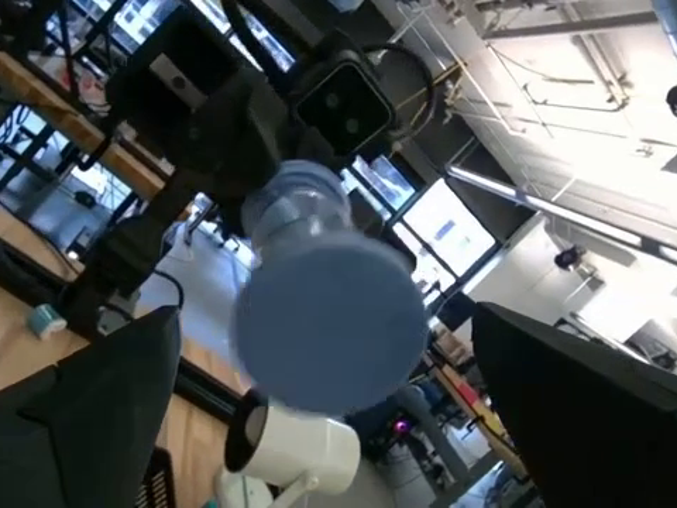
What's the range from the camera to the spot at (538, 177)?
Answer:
4.79 m
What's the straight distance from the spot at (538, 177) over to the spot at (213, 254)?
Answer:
3.28 m
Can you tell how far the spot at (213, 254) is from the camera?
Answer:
3.99 m
